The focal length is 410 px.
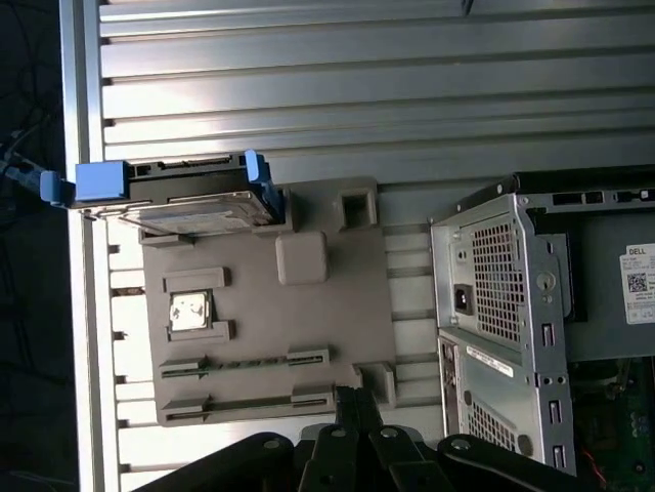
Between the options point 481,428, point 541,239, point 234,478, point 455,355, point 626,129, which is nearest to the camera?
point 234,478

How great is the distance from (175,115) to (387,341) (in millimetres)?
289

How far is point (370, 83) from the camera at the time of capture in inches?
15.11

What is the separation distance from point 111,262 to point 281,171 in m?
0.180

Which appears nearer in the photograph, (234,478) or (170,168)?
(234,478)

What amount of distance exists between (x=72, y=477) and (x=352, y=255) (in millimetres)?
1276

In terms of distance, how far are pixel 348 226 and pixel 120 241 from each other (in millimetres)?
212

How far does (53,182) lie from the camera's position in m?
0.210

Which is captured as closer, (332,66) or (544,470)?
(544,470)

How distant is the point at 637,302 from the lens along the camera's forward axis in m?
0.218

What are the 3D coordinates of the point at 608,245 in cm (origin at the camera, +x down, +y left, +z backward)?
(-0.3, -15.3, -21.9)

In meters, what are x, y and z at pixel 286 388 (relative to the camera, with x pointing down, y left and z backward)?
(0.124, 0.037, -0.364)

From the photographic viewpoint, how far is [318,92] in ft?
1.256

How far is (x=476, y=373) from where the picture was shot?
0.280m

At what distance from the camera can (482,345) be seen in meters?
0.273

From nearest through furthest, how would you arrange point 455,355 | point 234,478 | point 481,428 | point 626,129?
point 234,478, point 481,428, point 455,355, point 626,129

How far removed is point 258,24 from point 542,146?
29.6cm

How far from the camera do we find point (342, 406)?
0.444 ft

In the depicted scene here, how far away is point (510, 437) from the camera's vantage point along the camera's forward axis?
9.18 inches

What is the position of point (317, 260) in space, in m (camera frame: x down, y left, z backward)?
(0.005, 0.005, -0.229)

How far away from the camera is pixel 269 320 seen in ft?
1.199

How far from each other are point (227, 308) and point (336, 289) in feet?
0.326
